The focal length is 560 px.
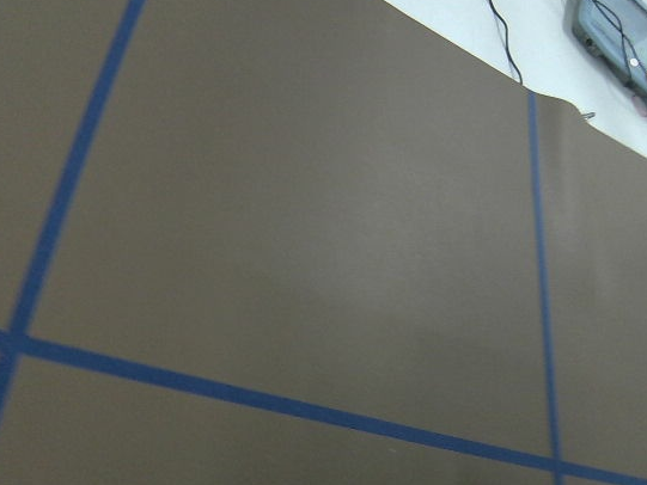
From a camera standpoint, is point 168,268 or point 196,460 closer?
point 196,460

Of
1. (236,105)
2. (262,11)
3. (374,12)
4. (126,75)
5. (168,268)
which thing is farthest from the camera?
(374,12)

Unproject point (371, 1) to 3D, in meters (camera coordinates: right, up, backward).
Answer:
(0.046, 0.231, -0.538)

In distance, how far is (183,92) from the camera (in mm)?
407

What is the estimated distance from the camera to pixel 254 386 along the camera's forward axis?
1.144 feet

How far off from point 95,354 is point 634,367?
1.500ft

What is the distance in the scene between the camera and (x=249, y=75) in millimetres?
439

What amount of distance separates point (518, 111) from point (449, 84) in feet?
0.285

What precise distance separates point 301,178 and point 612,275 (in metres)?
0.331

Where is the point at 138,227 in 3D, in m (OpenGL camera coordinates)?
(-0.118, 0.009, -0.355)

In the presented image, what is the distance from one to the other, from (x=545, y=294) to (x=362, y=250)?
0.184 m

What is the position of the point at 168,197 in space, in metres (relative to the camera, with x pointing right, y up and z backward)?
(-0.103, 0.030, -0.372)

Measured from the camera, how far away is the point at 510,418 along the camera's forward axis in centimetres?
42.3

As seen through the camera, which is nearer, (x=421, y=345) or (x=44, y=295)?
(x=44, y=295)

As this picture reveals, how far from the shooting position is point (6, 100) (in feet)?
1.145

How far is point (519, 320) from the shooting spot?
0.465 metres

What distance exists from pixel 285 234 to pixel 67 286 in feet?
0.478

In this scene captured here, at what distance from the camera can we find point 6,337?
0.301 m

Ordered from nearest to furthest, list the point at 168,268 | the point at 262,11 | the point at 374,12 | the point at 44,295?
the point at 44,295, the point at 168,268, the point at 262,11, the point at 374,12

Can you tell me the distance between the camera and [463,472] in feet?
1.271

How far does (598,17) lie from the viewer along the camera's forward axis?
36.12 inches

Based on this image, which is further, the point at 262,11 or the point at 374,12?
the point at 374,12

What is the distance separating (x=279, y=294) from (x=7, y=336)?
0.162 m
